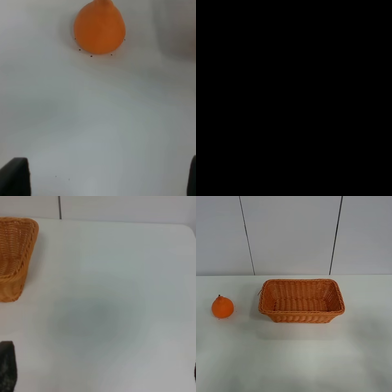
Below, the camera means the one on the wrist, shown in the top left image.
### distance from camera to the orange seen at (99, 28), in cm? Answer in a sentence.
The camera is separated from the orange seen at (99, 28) by 44.8 centimeters.

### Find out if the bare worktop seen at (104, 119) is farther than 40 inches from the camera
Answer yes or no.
No

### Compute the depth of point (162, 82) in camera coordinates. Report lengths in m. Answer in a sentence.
The camera sees point (162, 82) at a depth of 0.462 meters.

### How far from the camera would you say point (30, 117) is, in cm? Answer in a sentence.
The distance from the camera to point (30, 117) is 42.2 centimeters.

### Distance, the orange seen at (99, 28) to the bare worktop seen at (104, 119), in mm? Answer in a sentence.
In the real scene, the orange seen at (99, 28) and the bare worktop seen at (104, 119) are separated by 138 millimeters, point to point.

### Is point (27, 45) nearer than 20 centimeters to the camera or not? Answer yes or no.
No

